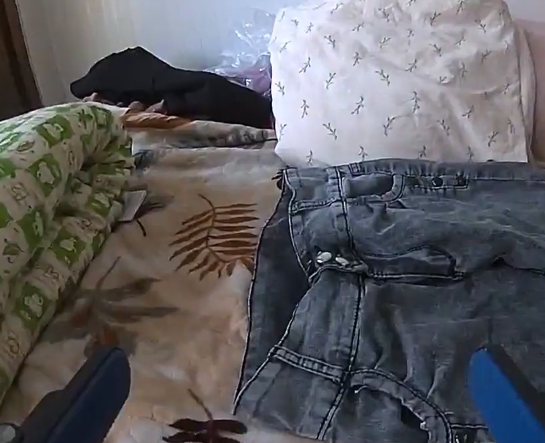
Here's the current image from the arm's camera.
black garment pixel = (x=172, y=92)
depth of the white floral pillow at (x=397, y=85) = 0.553 m
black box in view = Nope
